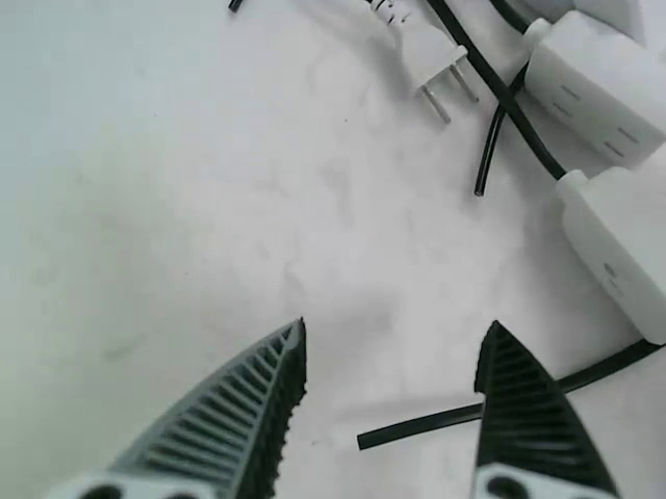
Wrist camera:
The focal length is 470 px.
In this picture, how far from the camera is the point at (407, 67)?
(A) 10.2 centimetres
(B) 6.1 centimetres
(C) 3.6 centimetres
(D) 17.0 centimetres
D
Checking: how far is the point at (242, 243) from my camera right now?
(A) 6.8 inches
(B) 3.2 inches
A
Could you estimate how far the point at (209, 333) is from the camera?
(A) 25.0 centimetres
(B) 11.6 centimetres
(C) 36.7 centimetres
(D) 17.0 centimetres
D
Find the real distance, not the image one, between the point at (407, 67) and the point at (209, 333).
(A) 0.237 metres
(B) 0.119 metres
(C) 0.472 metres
B
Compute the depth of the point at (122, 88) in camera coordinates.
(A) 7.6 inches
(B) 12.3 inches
A
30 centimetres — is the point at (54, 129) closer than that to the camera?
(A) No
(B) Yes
B
